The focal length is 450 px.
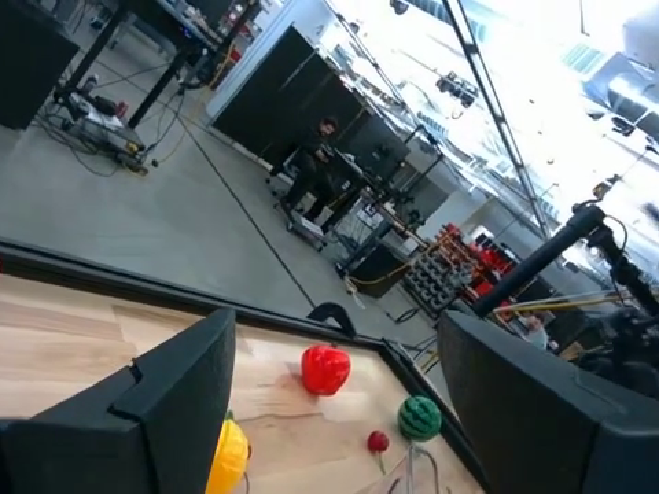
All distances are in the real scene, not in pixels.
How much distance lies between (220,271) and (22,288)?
2460 mm

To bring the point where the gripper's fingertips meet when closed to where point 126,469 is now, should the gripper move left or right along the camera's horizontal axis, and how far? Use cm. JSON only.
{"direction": "left", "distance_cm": 2.6}

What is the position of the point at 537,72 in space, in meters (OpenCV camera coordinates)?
(1.759, -1.487, 3.901)

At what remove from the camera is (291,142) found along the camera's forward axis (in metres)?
4.431

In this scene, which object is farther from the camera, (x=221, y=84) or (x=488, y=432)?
(x=221, y=84)

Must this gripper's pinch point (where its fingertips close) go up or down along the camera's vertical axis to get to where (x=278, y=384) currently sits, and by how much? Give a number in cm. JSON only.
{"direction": "down", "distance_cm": 12.7}

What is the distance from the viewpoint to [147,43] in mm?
3959

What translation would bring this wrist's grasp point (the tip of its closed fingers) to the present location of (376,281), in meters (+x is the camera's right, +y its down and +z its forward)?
(0.433, 0.308, 4.096)

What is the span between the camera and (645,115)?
134.90 inches

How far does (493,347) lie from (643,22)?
12.324 feet

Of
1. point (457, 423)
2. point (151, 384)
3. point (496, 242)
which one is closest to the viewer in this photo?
point (151, 384)

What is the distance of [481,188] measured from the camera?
455.5 centimetres

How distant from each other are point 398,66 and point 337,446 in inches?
186.09

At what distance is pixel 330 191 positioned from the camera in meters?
4.255

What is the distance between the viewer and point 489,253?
166.40 inches

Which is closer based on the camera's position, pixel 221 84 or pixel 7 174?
pixel 7 174

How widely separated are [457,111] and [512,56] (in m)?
0.736

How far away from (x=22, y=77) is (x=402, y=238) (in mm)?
3172

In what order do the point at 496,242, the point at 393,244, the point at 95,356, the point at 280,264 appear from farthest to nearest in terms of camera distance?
the point at 496,242, the point at 393,244, the point at 280,264, the point at 95,356

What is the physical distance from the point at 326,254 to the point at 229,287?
1.958 meters

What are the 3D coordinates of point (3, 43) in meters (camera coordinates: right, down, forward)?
(-1.458, -0.913, 1.877)

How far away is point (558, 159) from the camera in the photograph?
14.235 ft

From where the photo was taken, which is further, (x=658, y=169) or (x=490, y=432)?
(x=658, y=169)

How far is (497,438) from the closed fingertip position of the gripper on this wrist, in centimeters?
4.2

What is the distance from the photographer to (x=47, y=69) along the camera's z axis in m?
2.062

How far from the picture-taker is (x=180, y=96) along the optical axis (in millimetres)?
4359

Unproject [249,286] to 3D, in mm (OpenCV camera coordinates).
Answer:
(-519, 251, 2829)
